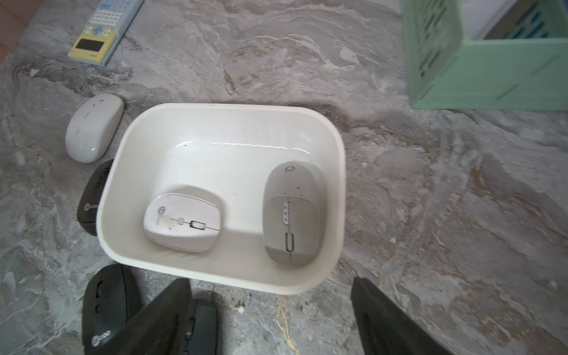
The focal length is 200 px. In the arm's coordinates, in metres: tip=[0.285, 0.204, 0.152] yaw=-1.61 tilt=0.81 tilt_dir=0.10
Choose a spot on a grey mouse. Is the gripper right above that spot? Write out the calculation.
Grey mouse: at (290, 215)
Spot straight below the gripper: (290, 267)
Gap right in the image ≈ 0.001 m
Gap up in the image ≈ 0.048 m
Image right, in the arm's axes = (cos(yaw), sin(yaw)) = (cos(-1.61), sin(-1.61)) = (-0.039, -0.999)
Image up, in the arm's axes = (-sin(yaw), cos(yaw)) = (0.999, -0.039)
Move = gap right × image right + gap up × image up = 0.001 × (-0.039, -0.999) + 0.048 × (0.999, -0.039) = (0.048, -0.003) m
Target = tip + move = (0.285, 0.204) + (0.048, -0.003) = (0.333, 0.201) m
Length of the move = √(0.048² + (-0.003)²) = 0.048 m
Lined up (within 0.02 m)? 0.048 ≥ 0.02, so no
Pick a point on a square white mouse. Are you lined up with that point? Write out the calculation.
Square white mouse: at (182, 218)
Spot straight below the gripper: (290, 267)
Gap right in the image ≈ -0.125 m
Gap up in the image ≈ 0.048 m
Image right, in the arm's axes = (cos(yaw), sin(yaw)) = (cos(-1.61), sin(-1.61)) = (-0.039, -0.999)
Image up, in the arm's axes = (-sin(yaw), cos(yaw)) = (0.999, -0.039)
Move = gap right × image right + gap up × image up = -0.125 × (-0.039, -0.999) + 0.048 × (0.999, -0.039) = (0.053, 0.123) m
Target = tip + move = (0.285, 0.204) + (0.053, 0.123) = (0.338, 0.327) m
Length of the move = √(0.053² + 0.123²) = 0.134 m
Lined up (within 0.02 m)? 0.134 ≥ 0.02, so no
